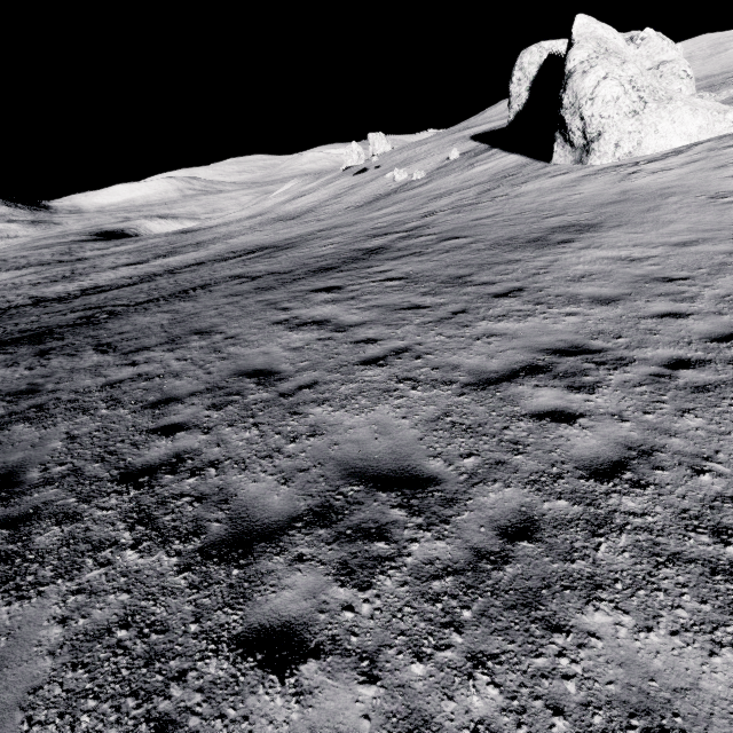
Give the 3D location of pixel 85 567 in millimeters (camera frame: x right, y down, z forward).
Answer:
(-2868, 2050, 3738)

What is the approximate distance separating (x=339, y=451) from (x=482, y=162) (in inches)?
1438

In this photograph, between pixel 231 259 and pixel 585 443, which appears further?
pixel 231 259

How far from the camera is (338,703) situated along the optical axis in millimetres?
2498

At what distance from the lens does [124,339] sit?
1128 centimetres

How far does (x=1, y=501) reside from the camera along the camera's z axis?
16.0ft

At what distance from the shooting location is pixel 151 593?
11.1ft

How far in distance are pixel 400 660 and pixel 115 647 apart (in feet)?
7.67

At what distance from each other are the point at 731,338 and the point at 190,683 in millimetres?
8403

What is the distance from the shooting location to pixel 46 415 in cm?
711

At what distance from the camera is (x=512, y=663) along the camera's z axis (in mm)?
2570

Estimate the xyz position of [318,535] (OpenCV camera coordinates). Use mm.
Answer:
(-484, 1720, 3730)

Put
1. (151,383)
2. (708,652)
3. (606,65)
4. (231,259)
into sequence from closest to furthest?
(708,652) < (151,383) < (606,65) < (231,259)

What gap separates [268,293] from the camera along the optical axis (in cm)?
1341

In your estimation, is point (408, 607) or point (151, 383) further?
point (151, 383)

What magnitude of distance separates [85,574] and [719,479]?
6.47 m

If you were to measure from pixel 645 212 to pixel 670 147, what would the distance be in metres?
10.5

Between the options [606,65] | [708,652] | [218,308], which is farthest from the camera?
[606,65]

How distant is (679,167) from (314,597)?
22105mm

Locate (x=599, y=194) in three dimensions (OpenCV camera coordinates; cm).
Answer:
(1019, -754, 1603)

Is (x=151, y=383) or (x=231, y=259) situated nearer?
(x=151, y=383)

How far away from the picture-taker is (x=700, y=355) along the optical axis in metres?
5.66

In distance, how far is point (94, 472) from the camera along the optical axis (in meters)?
5.18
